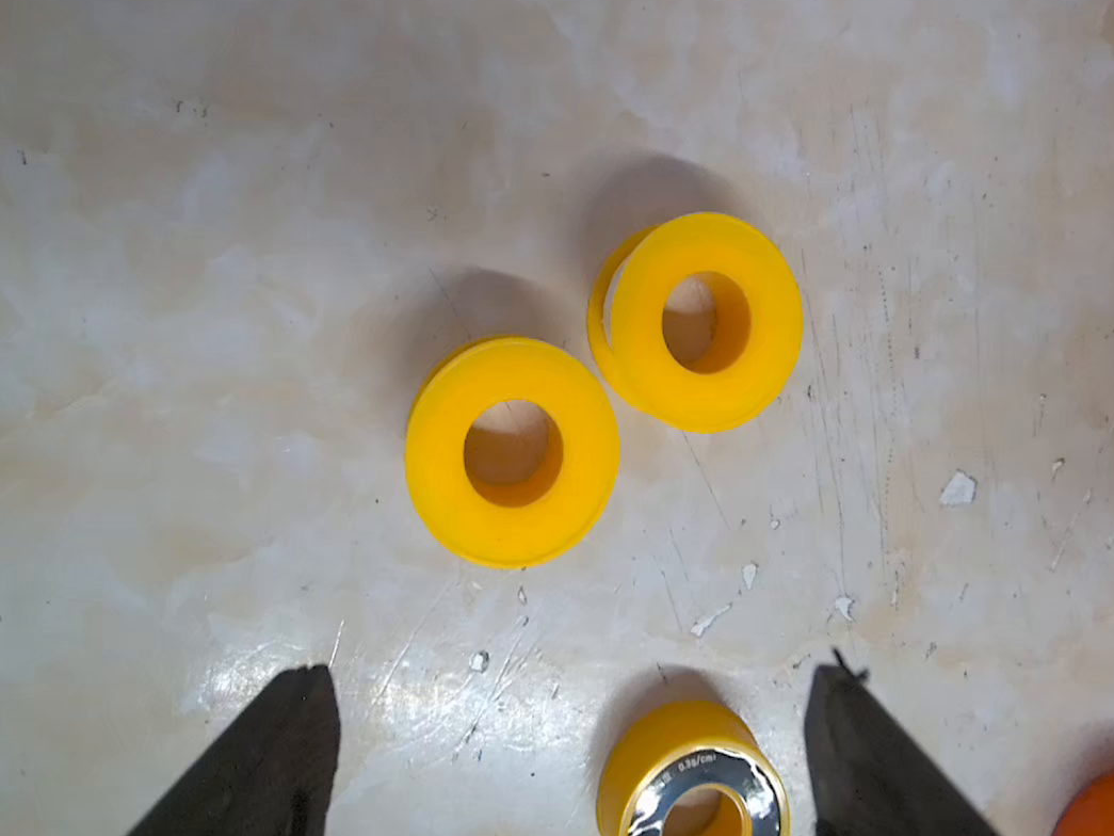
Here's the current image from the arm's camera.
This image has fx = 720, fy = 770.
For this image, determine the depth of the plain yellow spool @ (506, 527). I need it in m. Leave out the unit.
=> 0.188
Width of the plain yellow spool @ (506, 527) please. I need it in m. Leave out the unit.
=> 0.057
